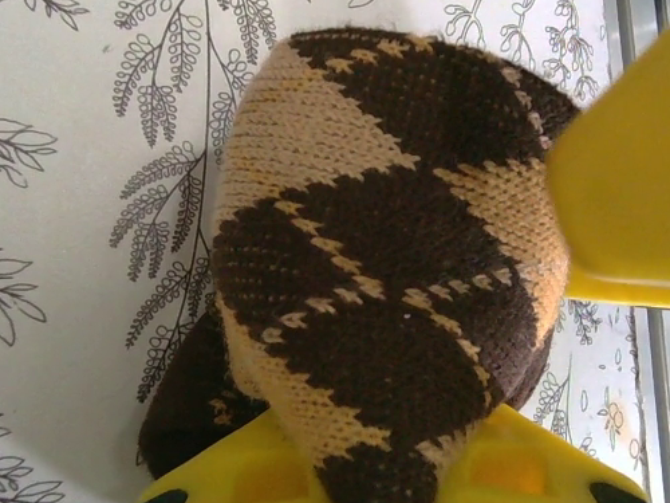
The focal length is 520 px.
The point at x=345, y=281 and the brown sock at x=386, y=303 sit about 6mm from each other.
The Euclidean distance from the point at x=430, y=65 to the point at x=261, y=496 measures 60mm.
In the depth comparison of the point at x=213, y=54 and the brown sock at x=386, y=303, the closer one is the brown sock at x=386, y=303.
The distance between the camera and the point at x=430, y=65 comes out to 69mm.
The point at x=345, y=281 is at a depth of 65mm.
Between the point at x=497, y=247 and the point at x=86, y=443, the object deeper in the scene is the point at x=86, y=443.
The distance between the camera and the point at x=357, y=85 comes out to 70mm.
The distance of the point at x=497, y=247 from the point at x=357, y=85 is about 29mm.
